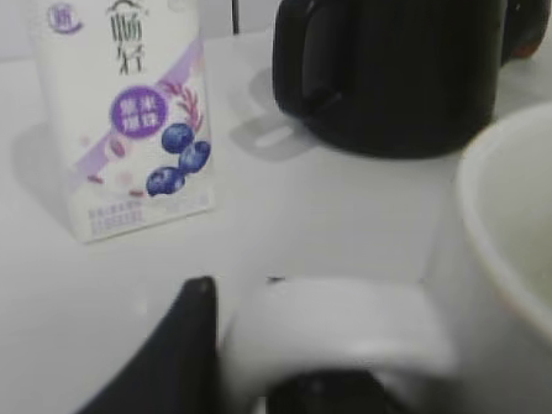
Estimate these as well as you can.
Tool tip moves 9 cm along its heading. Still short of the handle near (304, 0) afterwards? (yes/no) yes
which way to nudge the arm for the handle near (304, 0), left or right right
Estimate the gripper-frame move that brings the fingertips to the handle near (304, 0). right by 2.5 cm / up by 5.0 cm / forward by 13.2 cm
